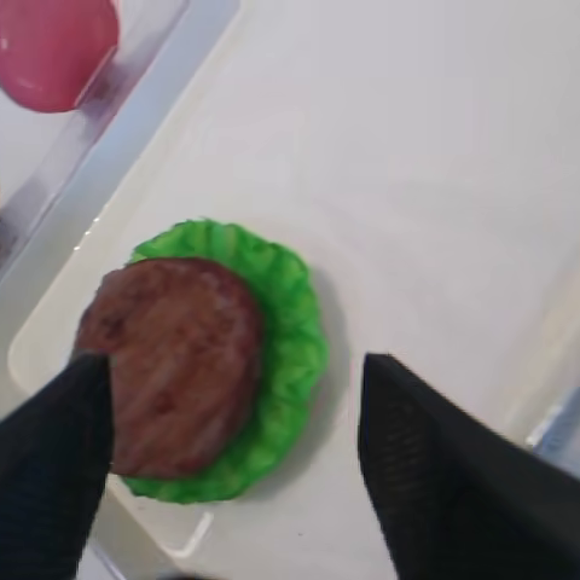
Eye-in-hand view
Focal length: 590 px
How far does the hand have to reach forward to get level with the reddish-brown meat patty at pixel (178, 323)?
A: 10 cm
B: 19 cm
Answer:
A
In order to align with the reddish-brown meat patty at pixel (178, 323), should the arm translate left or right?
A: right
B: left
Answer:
B
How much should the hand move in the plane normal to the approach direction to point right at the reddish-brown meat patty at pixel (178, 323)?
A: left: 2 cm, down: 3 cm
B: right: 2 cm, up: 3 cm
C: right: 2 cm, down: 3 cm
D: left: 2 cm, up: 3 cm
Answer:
A
